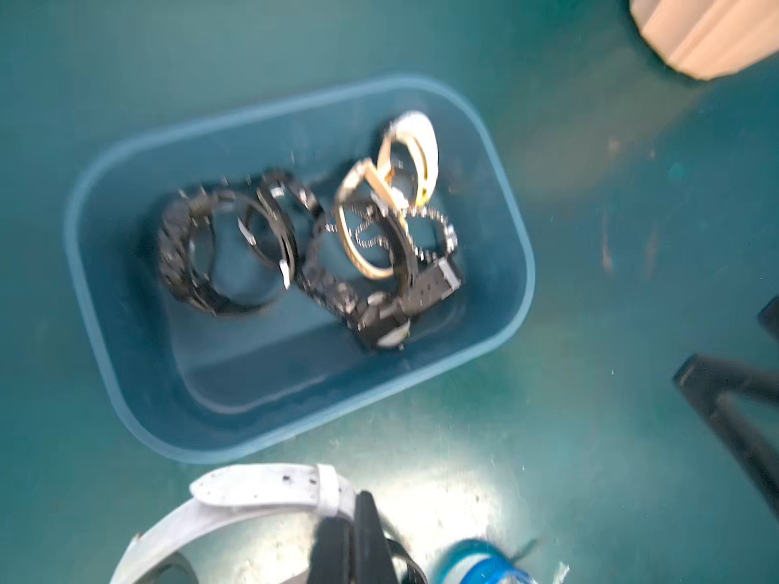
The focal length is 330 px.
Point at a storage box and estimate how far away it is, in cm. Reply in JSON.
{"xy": [503, 217], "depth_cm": 20.3}
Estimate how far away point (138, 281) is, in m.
0.203
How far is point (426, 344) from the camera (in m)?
0.240
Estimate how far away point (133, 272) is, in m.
0.200
